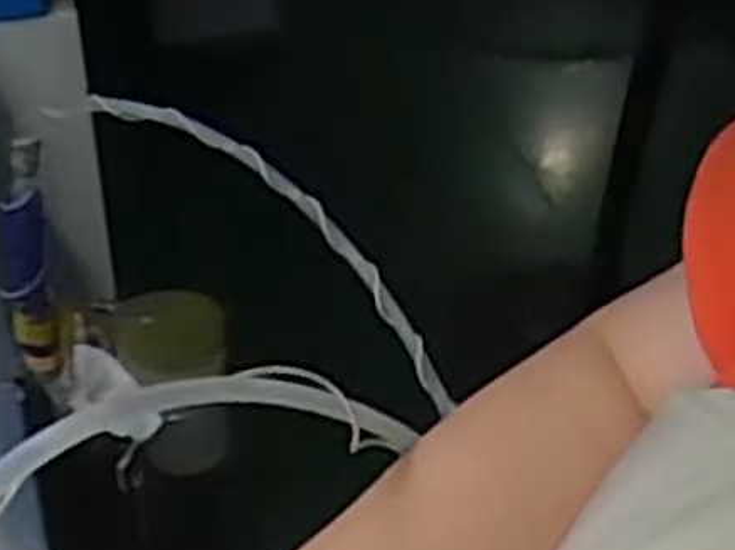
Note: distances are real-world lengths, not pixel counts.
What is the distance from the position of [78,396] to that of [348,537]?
22.11 inches

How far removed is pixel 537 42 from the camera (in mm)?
1670

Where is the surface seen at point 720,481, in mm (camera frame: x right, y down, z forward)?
(73, 43, 258)

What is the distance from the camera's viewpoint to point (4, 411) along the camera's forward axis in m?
0.81

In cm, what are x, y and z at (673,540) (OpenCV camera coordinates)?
(6.4, 5.6, 26.1)

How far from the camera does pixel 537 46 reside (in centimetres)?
167.5

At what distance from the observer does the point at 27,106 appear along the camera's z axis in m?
1.14

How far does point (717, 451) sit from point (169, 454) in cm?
74.0

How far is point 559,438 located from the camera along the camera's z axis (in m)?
0.35

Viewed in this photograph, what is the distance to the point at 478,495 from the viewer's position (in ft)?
1.13

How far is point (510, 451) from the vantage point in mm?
355

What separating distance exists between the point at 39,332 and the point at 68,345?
26 mm

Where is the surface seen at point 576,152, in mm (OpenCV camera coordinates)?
(394, -230, 2409)

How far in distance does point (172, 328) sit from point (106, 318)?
0.176ft

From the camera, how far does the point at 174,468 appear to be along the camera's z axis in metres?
0.97

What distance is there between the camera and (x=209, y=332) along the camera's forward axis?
2.990 feet
